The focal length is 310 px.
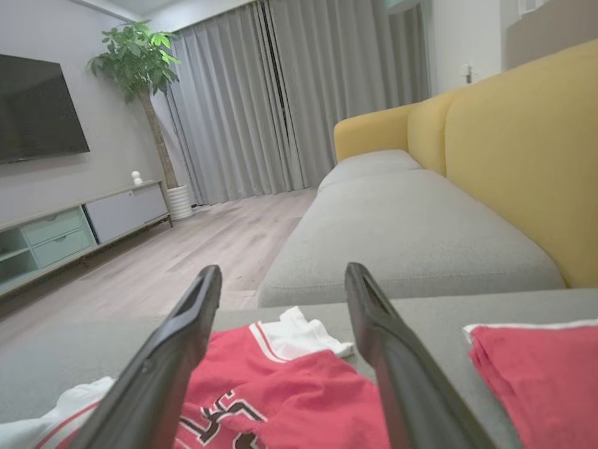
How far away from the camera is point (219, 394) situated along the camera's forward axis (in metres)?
0.279

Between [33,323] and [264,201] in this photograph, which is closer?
[33,323]

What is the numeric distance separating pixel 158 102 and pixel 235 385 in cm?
406.2

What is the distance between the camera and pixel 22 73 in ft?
6.792

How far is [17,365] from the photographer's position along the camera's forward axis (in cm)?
42.7

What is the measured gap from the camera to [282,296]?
2.029 ft

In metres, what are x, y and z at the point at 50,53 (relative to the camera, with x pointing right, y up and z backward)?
(-2.004, 1.386, -2.392)

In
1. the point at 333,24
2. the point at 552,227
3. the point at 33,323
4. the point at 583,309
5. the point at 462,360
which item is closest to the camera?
the point at 462,360

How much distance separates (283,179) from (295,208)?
1.069 meters

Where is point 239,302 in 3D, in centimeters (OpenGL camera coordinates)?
(-25.4, -33.1, -127.5)

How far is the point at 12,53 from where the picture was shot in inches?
82.25

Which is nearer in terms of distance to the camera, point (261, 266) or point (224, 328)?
point (224, 328)

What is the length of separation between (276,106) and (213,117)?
2.577 ft

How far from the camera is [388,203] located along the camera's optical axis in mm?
946

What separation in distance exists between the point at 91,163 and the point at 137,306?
184.3 cm

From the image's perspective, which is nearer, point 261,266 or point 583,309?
point 583,309

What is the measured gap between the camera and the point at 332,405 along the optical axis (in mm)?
232

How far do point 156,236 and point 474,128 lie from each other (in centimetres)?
266.5

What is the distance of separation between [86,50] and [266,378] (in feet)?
11.702

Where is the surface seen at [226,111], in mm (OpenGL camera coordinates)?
(-860, 1321, -3686)

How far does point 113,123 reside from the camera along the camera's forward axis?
2942 mm

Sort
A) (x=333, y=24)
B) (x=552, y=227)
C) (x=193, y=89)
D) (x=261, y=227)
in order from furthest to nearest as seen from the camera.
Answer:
(x=193, y=89) → (x=333, y=24) → (x=261, y=227) → (x=552, y=227)

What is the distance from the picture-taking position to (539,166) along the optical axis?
636mm
